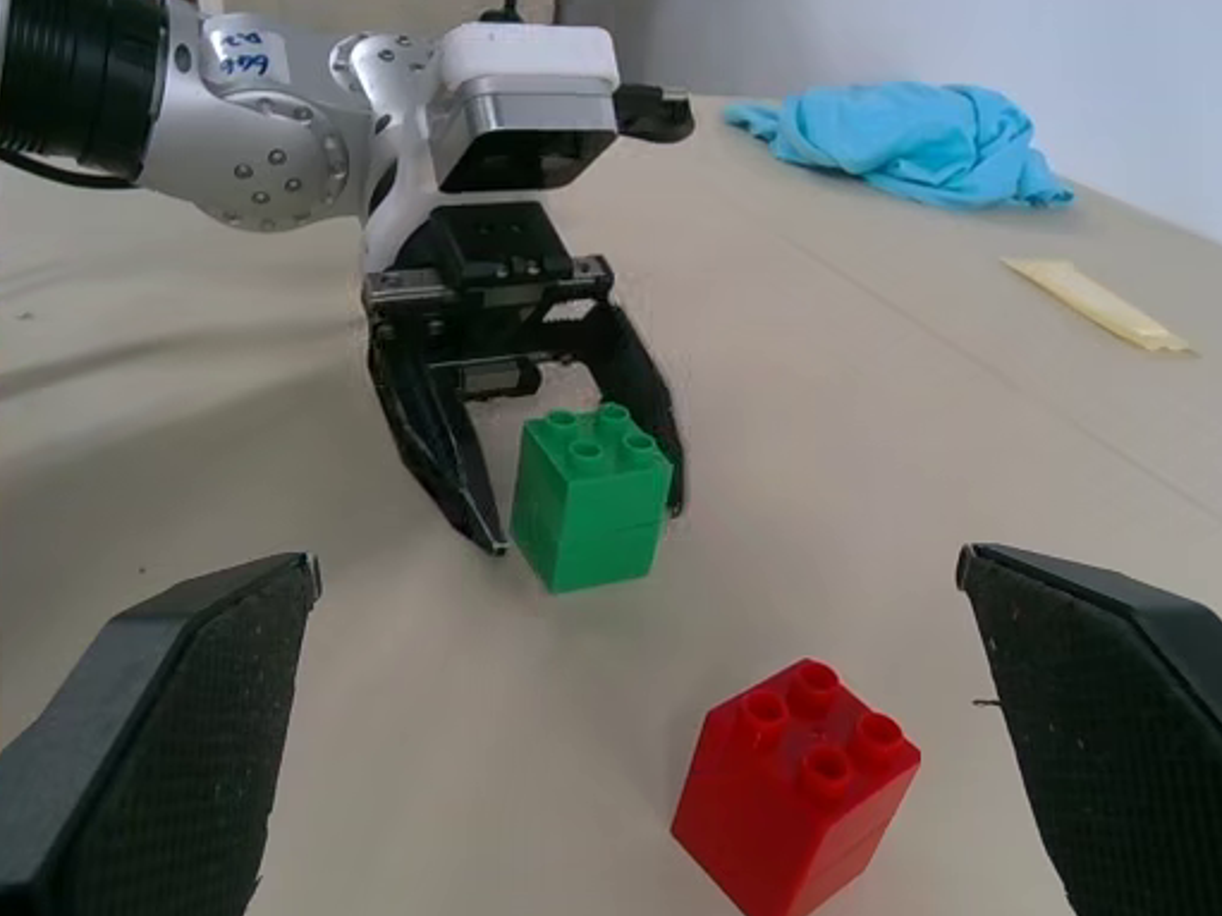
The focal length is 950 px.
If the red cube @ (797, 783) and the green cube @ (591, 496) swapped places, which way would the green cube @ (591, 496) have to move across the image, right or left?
right
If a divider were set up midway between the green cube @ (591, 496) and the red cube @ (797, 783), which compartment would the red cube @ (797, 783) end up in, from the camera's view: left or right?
right
